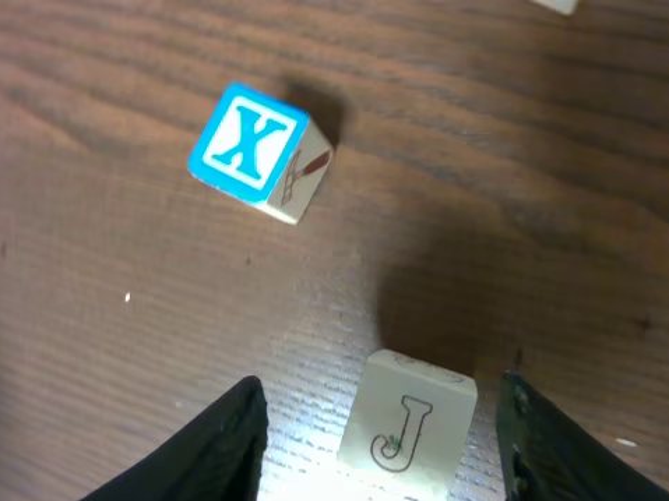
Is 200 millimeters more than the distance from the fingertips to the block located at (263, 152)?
yes
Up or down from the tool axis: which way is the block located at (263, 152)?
up
